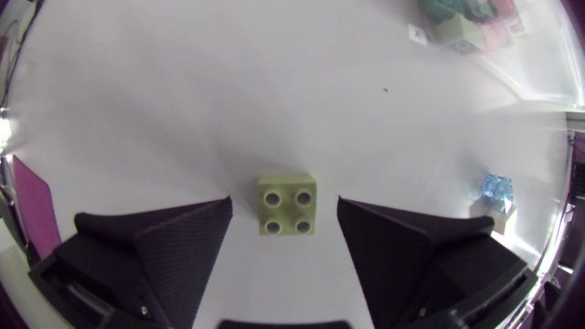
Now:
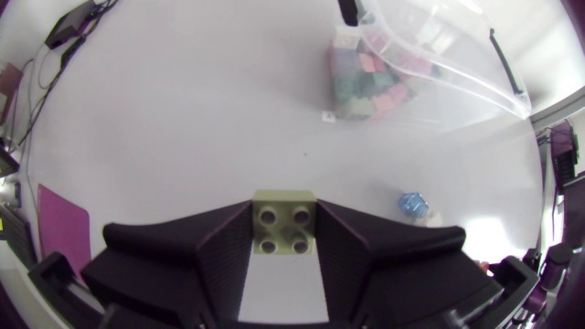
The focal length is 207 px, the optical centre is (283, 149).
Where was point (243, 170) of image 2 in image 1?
[263, 110]
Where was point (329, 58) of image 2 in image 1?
out of view
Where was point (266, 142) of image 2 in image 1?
[312, 57]
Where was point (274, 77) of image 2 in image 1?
out of view
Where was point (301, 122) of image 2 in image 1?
[375, 33]
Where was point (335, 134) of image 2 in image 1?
[426, 65]
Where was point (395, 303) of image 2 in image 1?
on the gripper
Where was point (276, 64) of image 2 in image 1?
out of view
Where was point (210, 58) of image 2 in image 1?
out of view
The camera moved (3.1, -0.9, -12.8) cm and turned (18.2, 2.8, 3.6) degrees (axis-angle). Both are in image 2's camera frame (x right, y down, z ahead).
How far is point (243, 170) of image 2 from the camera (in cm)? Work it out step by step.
In image 1: (263, 110)
Lens distortion: small
Without the rotation = (263, 110) rotated by (-18.2, -2.8, -3.6) degrees = (253, 178)
Shift in x = 253 - 243 = 10 px
Pixels from centre = 253 - 283 = -30 px
Depth = (focal length · move right - pixels from centre · move ahead) / shift = (207 · 3.1 - (-30) · (-12.8)) / 10 = (641.7 - 384) / 10 = 257.7 / 10 = 25.8 cm
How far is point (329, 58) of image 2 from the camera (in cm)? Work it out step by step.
In image 1: out of view, so can't triangulate
Estimated depth ≈ 29.2 cm
